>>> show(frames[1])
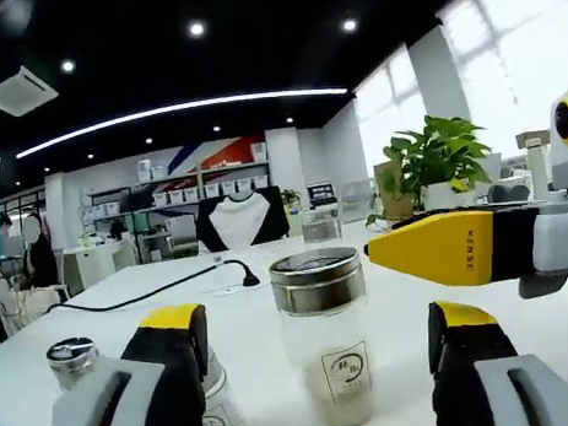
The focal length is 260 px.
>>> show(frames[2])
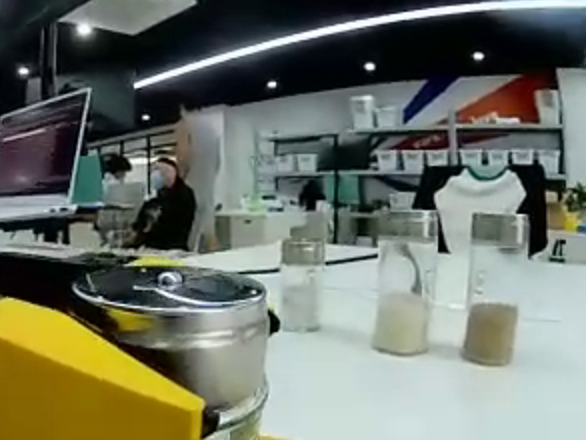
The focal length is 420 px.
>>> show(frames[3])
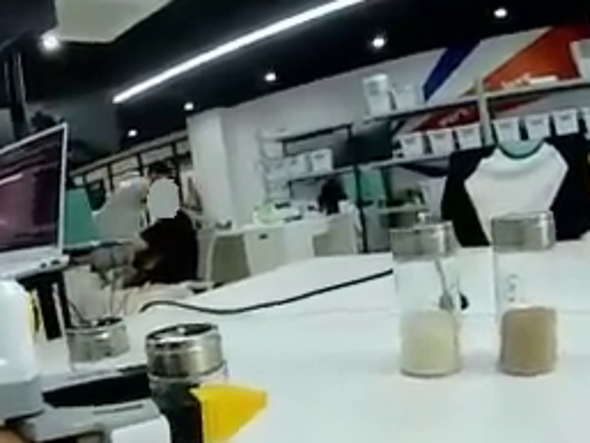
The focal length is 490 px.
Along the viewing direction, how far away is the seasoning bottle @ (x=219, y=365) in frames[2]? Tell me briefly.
Looks like 2.9 inches.
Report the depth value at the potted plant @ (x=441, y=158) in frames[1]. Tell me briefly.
Roughly 27.2 inches from the viewpoint.
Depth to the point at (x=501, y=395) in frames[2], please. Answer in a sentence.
The point at (x=501, y=395) in frames[2] sits about 10.4 inches away.
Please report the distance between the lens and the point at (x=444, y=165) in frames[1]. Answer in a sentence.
I'd say 27.2 inches.
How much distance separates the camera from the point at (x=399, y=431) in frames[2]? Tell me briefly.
About 8.8 inches.
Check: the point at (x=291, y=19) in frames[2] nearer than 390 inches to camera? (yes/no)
yes
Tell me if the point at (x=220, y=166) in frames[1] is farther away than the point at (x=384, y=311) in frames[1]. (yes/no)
yes
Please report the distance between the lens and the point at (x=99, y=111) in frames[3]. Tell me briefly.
Maybe 82.0 inches.
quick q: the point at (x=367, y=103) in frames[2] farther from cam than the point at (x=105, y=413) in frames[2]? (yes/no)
yes
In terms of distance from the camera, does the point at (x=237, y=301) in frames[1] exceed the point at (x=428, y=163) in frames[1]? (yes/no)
no
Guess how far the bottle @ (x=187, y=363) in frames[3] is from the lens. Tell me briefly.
Around 9.9 inches.
